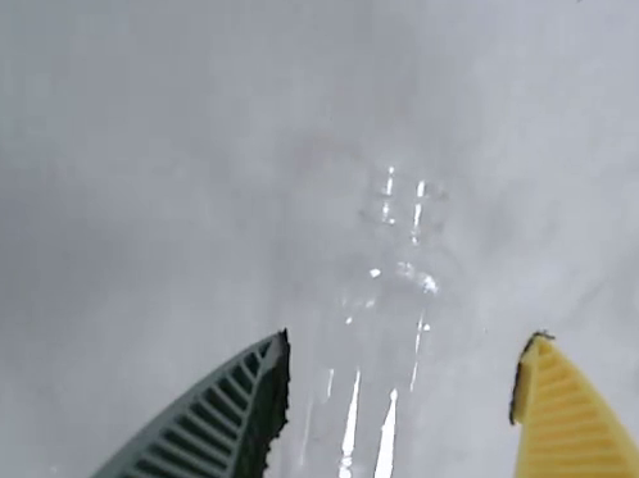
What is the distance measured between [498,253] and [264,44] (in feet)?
0.267

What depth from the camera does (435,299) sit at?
15.8 cm

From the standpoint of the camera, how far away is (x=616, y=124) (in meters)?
0.150

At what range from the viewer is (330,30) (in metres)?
0.144

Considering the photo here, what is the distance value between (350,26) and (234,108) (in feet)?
0.115

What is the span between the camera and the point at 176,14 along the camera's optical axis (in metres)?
0.144

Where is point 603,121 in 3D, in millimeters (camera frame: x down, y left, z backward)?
(-30, -73, -150)

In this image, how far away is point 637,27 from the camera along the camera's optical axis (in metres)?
0.145

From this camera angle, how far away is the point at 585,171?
152 mm

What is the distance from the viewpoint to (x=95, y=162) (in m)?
0.150

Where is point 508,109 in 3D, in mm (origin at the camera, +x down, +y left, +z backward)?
(-33, -48, -149)

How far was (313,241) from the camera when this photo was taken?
0.155 meters

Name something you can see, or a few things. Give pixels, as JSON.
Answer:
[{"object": "clear bottle", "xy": [375, 415]}]

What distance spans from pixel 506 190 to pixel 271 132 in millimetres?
63

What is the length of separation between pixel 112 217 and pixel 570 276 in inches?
4.88
